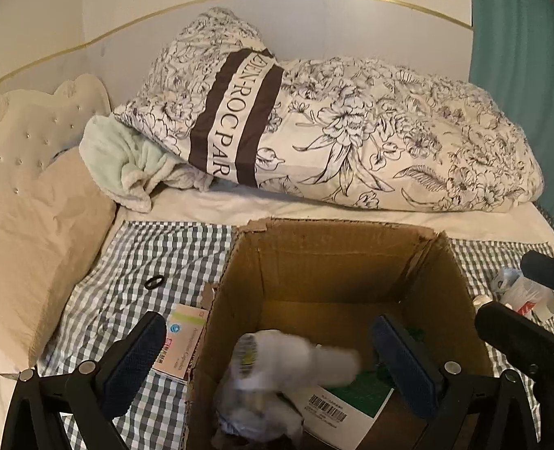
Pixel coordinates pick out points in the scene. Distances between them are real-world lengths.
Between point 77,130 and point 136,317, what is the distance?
120.6cm

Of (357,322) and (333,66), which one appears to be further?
(333,66)

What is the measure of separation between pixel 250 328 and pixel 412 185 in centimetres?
39.7

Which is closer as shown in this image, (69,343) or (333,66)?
(69,343)

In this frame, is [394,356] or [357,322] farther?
[357,322]

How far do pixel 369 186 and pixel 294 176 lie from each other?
0.465ft

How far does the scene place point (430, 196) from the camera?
44.8 cm

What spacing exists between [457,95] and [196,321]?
2.970 ft

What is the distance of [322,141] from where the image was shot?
426 millimetres

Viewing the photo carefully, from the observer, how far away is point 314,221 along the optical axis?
251 millimetres

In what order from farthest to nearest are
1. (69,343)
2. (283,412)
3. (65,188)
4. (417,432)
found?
(65,188) > (69,343) > (417,432) > (283,412)

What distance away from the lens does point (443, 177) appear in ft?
1.442

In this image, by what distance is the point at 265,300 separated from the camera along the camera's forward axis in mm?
343

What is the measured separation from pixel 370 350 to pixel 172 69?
31.14 inches

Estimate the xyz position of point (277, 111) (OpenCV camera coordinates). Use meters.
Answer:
(0.002, -0.208, 0.429)

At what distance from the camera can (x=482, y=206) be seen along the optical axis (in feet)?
1.526

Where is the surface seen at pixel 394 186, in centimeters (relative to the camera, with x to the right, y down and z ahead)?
(22.5, -7.6, 44.5)

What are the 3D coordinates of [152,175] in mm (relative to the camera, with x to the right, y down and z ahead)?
(-288, -118, 527)

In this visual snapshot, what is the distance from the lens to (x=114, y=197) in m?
0.486

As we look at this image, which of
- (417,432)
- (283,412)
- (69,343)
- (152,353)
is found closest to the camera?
(152,353)

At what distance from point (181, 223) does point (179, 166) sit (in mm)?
138

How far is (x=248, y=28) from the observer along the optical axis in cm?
63.4

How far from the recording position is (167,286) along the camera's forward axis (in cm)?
36.7
